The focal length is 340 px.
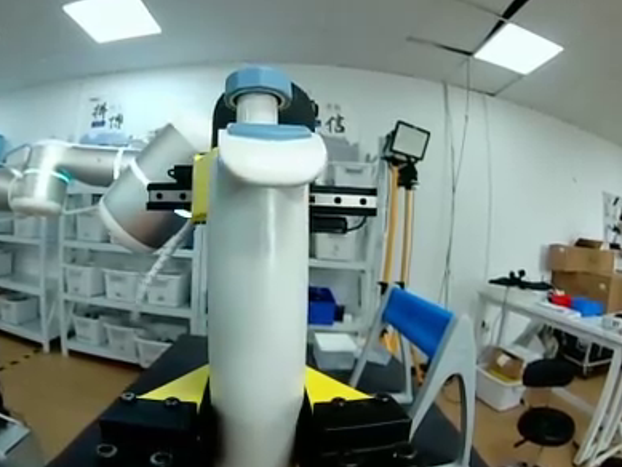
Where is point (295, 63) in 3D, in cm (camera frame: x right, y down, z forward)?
(-9.8, -152.5, 275.6)

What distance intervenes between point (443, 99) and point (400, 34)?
0.922 metres

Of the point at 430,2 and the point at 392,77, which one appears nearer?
the point at 430,2

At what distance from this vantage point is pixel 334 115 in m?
2.772

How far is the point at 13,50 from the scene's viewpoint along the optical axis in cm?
176.1

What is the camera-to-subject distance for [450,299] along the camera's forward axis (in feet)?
9.331

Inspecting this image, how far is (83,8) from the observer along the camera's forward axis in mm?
1544

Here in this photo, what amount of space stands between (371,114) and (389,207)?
978mm

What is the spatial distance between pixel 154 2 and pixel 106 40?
26.43 inches

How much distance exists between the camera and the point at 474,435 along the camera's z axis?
162.5 centimetres

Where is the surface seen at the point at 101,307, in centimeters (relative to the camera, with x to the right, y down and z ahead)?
(-176.9, 63.4, 242.7)

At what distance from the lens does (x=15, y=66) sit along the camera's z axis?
6.623ft

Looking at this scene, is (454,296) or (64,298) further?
(454,296)

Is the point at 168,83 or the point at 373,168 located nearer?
the point at 373,168

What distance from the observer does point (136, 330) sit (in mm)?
2096

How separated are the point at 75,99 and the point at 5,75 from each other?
3.171 feet

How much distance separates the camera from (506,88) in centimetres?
270.9
